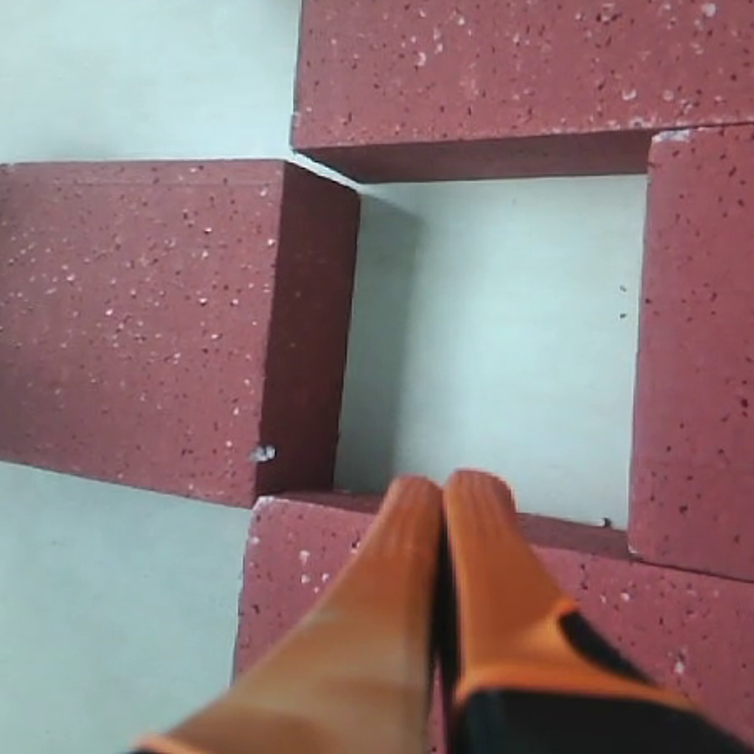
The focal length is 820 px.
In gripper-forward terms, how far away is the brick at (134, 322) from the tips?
about 188 mm
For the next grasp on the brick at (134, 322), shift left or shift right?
left
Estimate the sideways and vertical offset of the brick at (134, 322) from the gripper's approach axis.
left 114 mm, then down 37 mm
